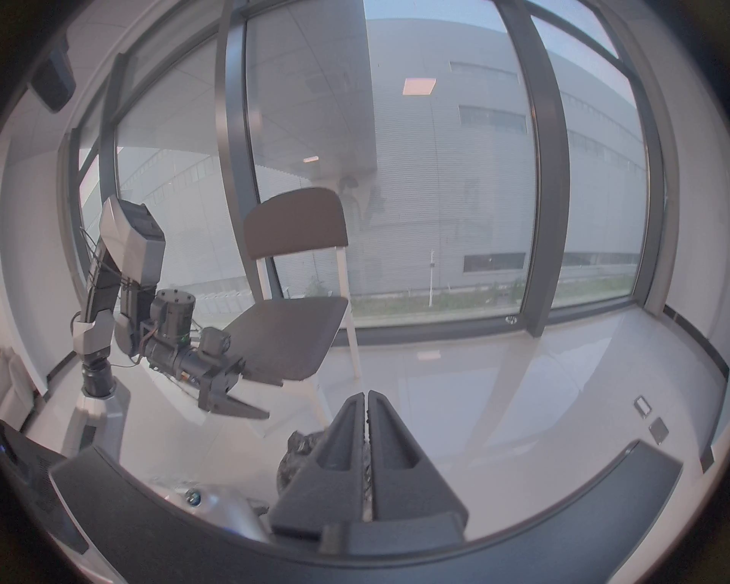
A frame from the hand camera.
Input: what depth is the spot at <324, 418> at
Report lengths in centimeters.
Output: about 42.7 centimeters
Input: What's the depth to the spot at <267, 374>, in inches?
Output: about 14.6 inches
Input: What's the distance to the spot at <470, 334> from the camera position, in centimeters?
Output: about 94.8 centimeters
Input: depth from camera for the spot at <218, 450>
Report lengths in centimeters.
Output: about 52.0 centimeters
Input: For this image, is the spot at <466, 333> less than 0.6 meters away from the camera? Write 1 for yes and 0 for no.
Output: 0
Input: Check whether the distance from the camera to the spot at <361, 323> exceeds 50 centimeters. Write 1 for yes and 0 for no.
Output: 1
